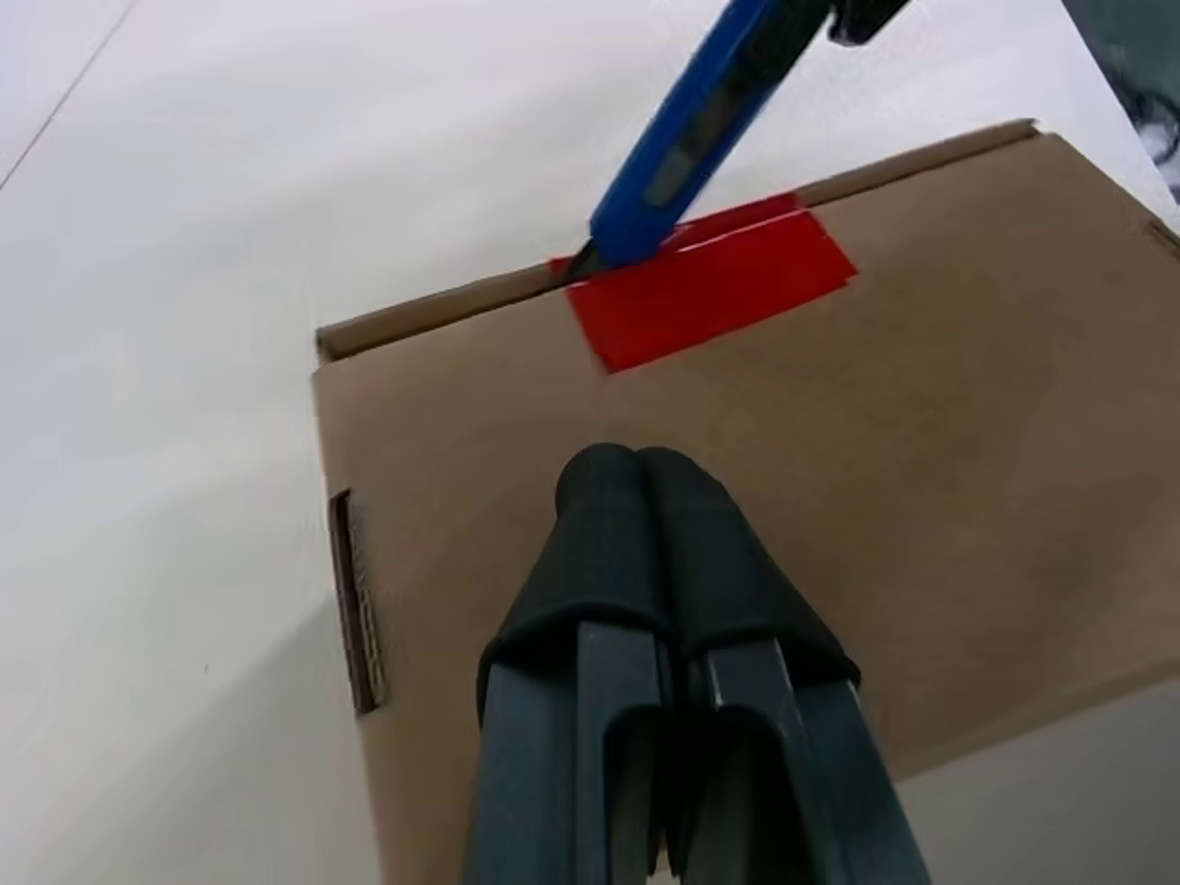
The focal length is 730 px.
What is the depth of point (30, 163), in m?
0.28
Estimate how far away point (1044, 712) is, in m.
0.09
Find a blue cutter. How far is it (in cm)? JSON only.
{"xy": [760, 37], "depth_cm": 11.6}
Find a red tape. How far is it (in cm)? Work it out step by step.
Pixel: (731, 268)
Endpoints: (582, 326), (825, 233)
Size in the image = sqrt((825 - 582)^2 + (326 - 233)^2) = 260 px
True size: about 5.0 cm
Distance from the camera = focal length * true size / size in the image = 730 * 5.0 / 260 = 14.0 cm
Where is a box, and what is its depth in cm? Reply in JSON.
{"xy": [944, 437], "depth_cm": 10.9}
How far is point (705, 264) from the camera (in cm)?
13.6
